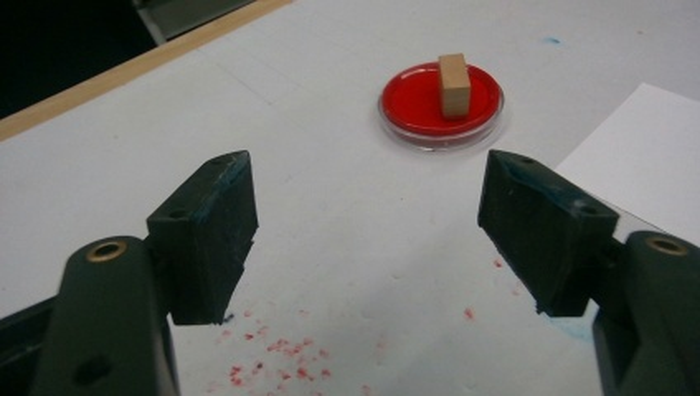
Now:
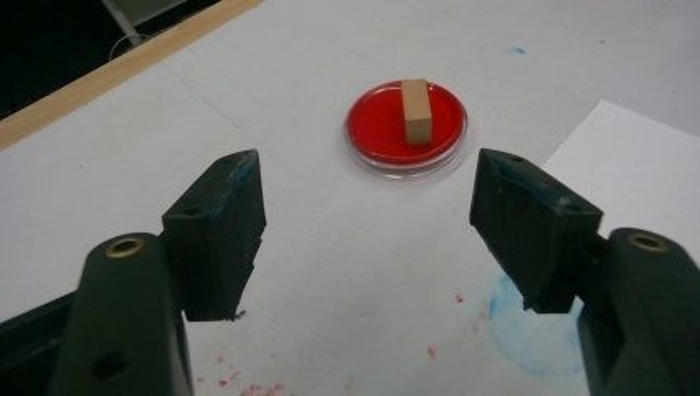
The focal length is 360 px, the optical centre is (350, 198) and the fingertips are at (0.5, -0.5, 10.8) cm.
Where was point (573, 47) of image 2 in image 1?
[610, 37]
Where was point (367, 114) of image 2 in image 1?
[402, 91]
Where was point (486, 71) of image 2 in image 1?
[521, 57]
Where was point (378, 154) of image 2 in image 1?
[414, 126]
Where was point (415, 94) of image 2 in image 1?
[454, 67]
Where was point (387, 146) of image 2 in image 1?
[422, 119]
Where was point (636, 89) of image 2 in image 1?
[679, 75]
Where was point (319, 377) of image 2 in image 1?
[349, 335]
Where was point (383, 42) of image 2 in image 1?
[417, 30]
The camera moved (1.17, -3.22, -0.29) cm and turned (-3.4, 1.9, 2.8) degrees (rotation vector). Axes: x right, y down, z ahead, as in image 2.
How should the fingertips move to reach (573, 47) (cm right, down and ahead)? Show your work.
Same point in image 1: (610, 37)
Lens distortion: small
With the camera's turn undone = (610, 37) rotated by (3.4, -1.9, -2.8) degrees = (591, 2)
Shift in y = 2 − 47 = -45 px
Pixels from centre = 2 − 198 = -196 px
Depth = (focal length × move down − pixels from centre × move ahead) / shift = (360 × (-3.22) − (-196) × (-0.29)) / (-45) = (-1159.2 − 56.84) / (-45) = -1216.04 / (-45) = 27.0 cm
Right of the camera ≈ 16.9 cm
Down from the camera ≈ -11.6 cm
From the fingertips = (right, down, depth) − fingertips = (16.9, -11.6, 27.0) − (0.5, -0.5, 10.8) = (16.4, -11.1, 16.2) cm
Would the fingertips close on that exact spot? no
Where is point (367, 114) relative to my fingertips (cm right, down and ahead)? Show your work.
Same point in image 1: (402, 91)
Lens distortion: small
With the camera's turn undone = (402, 91) rotated by (3.4, -1.9, -2.8) degrees = (385, 66)
Shift in y = 66 − 114 = -48 px
Pixels from centre = 66 − 198 = -132 px
Depth = (focal length × move down − pixels from centre × move ahead) / shift = (360 × (-3.22) − (-132) × (-0.29)) / (-48) = (-1159.2 − 38.28) / (-48) = -1197.48 / (-48) = 24.9 cm
Right of the camera = (x − centre x) × depth / focal length = (367 − 350) × 24.9 / 360 = 1.2 cm
Down from the camera = (y − centre y) × depth / focal length = (114 − 198) × 24.9 / 360 = -5.8 cm
From the fingertips = (right, down, depth) − fingertips = (1.2, -5.8, 24.9) − (0.5, -0.5, 10.8) = (0.7, -5.3, 14.1) cm
Would the fingertips close on that exact spot? no
